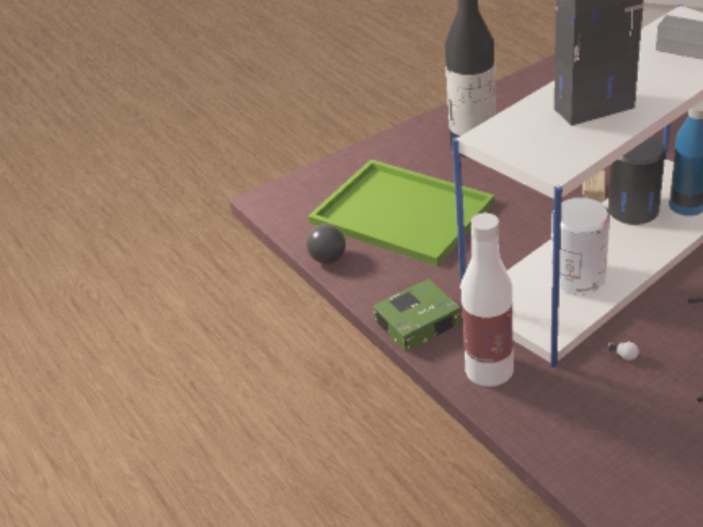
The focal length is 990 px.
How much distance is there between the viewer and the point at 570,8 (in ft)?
3.487

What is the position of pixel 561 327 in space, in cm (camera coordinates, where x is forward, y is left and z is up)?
(124.6, -26.9, -8.1)

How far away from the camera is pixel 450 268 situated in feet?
4.556

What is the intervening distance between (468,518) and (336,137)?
1.433m

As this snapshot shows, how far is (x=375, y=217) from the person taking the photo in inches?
58.95

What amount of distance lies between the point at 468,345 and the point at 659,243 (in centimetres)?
36.0

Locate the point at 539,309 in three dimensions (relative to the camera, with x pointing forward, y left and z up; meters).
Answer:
(1.277, -0.246, -0.060)

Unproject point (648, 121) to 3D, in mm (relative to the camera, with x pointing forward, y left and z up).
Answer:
(1134, -347, 166)

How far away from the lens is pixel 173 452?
6.803 ft

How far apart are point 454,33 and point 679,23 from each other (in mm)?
367

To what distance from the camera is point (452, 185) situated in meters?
1.520

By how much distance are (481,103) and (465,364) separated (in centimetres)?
49.8

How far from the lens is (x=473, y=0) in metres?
1.459

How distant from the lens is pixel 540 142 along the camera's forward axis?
112.4 cm

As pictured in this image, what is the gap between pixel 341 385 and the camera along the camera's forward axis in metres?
2.165

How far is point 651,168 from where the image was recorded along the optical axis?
132.7 centimetres
